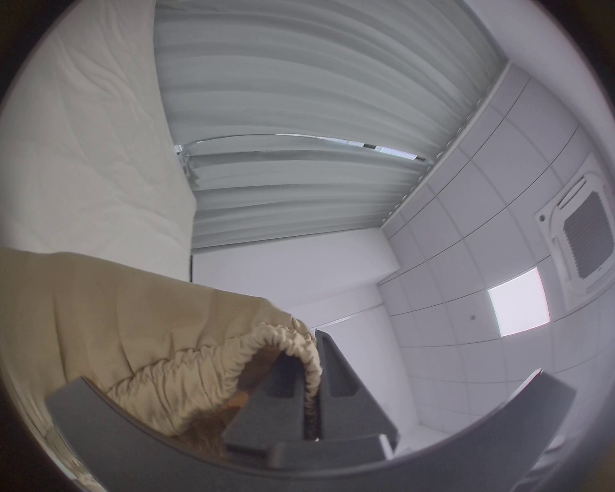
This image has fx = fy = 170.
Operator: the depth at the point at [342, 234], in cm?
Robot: The point at [342, 234] sits about 250cm away.
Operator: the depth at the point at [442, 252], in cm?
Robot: The depth is 173cm.
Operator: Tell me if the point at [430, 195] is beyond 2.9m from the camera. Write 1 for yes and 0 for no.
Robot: 0
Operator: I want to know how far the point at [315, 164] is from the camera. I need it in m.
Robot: About 1.28m from the camera.
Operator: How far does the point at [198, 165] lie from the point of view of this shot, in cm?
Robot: Looks like 100cm.
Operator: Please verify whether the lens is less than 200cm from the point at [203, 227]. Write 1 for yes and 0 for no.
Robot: 1
